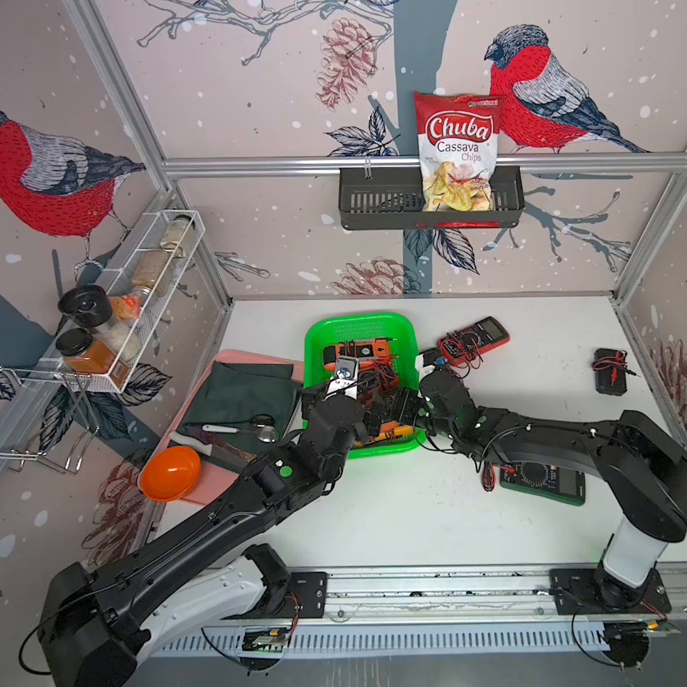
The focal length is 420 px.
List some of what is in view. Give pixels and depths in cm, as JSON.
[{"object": "dark green cloth", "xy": [228, 390], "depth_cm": 101.8}]
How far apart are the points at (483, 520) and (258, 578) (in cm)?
43.6
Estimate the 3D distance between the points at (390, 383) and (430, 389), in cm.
30.8
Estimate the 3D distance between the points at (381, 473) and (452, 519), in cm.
17.3
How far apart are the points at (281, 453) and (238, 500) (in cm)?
8.8
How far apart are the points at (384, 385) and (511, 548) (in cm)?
42.6
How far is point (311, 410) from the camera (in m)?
0.551
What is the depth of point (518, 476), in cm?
86.4
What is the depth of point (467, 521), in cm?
83.5
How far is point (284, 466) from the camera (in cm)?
54.1
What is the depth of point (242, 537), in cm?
48.5
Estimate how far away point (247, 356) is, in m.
1.101
